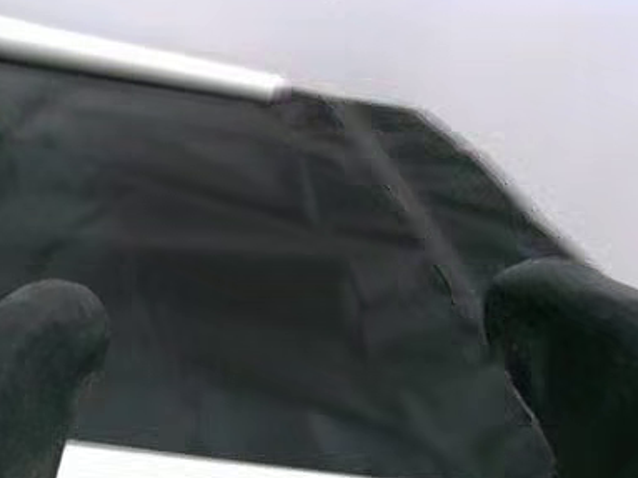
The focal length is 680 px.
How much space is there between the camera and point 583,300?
0.085 m

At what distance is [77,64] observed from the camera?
611 millimetres

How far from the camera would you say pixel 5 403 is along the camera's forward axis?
0.214 feet

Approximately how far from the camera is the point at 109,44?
624 millimetres

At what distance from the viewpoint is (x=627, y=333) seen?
77 millimetres

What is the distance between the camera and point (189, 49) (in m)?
0.655

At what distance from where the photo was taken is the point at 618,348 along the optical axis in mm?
77

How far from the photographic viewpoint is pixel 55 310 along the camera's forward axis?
3.28 inches

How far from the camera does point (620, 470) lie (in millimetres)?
75
